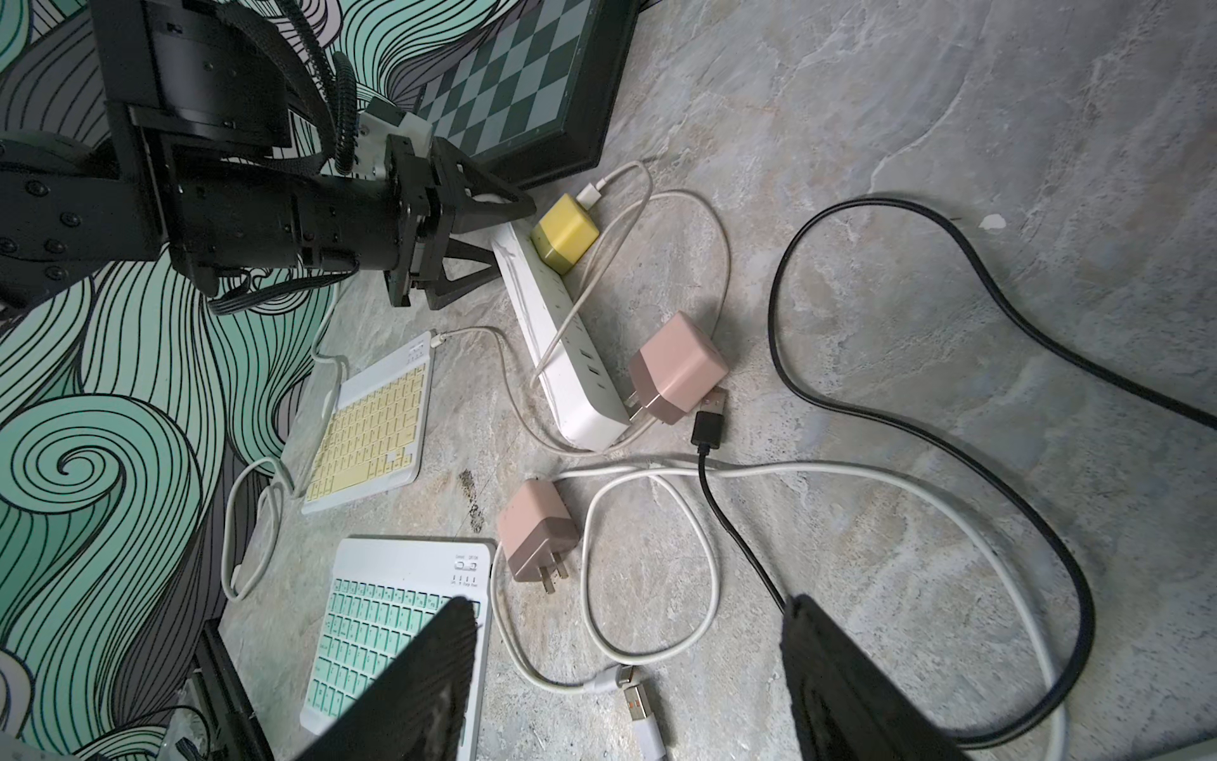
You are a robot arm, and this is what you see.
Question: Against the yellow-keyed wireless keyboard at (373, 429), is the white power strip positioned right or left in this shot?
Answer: right

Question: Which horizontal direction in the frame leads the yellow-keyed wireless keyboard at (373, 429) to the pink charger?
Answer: right

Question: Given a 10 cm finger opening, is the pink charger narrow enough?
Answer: yes

